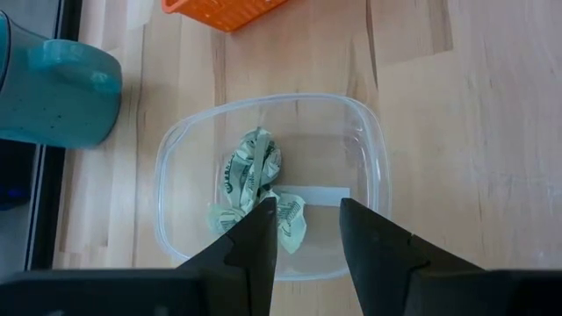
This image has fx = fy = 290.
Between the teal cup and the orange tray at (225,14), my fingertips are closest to the orange tray.
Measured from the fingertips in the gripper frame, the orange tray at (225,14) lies 0.055 m left, 0.086 m up and 0.142 m forward.
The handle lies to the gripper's left.
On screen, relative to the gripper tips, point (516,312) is lower.
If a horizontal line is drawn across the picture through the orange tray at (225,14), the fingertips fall below it.
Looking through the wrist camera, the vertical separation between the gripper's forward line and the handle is 0.056 m up.
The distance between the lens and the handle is 0.227 m.
